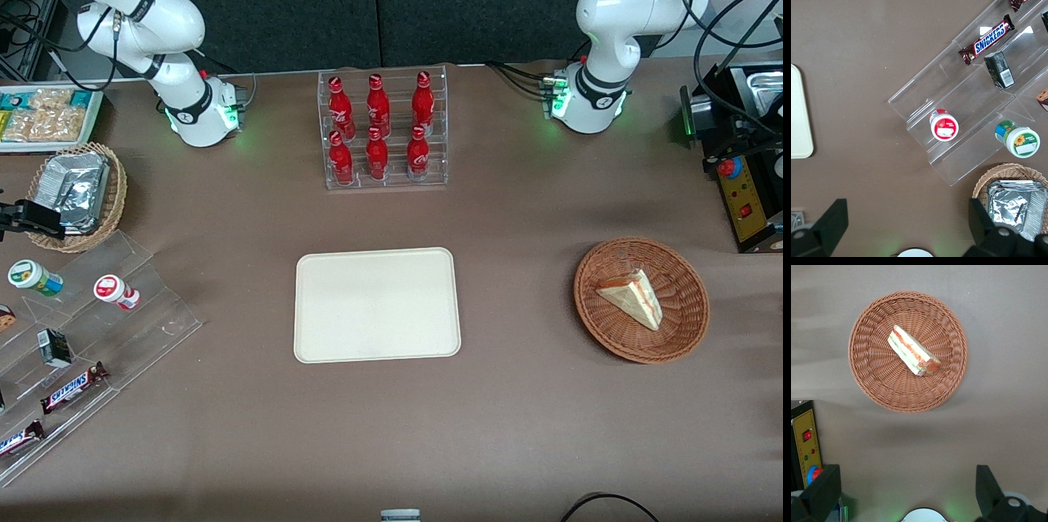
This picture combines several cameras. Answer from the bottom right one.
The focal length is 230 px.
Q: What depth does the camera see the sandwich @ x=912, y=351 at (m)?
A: 0.521 meters.
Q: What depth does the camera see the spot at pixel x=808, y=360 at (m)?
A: 0.646 meters.
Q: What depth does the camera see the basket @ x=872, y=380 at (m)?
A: 0.624 meters.
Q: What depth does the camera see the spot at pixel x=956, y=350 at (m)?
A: 0.581 meters.
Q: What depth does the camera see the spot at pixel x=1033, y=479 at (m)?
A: 0.676 meters.
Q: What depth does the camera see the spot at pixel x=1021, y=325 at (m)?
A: 0.582 meters.
